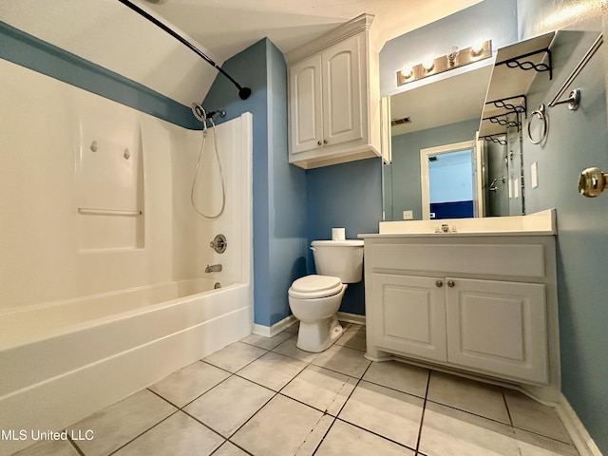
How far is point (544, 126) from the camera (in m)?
1.108
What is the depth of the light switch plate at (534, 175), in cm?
122.2
